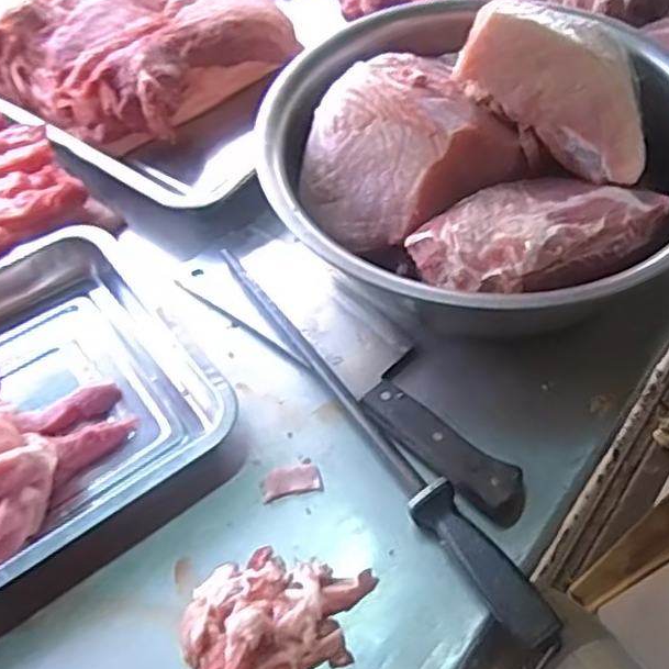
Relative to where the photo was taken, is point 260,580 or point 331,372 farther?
point 331,372

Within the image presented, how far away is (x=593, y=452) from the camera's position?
521 mm

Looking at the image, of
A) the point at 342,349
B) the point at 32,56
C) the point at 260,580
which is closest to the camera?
the point at 260,580

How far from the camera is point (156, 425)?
57.9cm

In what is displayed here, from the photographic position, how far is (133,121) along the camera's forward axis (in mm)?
727

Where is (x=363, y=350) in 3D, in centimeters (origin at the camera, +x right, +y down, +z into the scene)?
(2.7, 1.4, 58.5)

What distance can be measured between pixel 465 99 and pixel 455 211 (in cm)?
10.9

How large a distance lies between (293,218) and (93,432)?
0.21 m

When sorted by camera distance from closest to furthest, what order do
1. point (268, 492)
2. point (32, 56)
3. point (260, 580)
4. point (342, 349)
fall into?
point (260, 580)
point (268, 492)
point (342, 349)
point (32, 56)

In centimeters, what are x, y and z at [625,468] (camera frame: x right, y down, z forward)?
(54.9, 25.2, 126.3)

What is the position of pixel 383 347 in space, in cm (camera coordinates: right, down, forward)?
(4.4, 1.1, 58.4)

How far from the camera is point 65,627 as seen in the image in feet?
1.62

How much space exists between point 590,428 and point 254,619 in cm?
28.0

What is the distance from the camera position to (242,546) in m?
0.51

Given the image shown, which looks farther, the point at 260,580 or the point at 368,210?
the point at 368,210

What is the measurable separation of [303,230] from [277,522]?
8.26 inches

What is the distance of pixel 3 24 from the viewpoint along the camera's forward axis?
77.2cm

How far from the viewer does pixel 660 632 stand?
1043 mm

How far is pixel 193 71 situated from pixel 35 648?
545 millimetres

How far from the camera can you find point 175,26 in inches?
29.93

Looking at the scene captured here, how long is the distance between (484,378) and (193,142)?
406 millimetres

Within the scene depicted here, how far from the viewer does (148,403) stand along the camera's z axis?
58.8cm
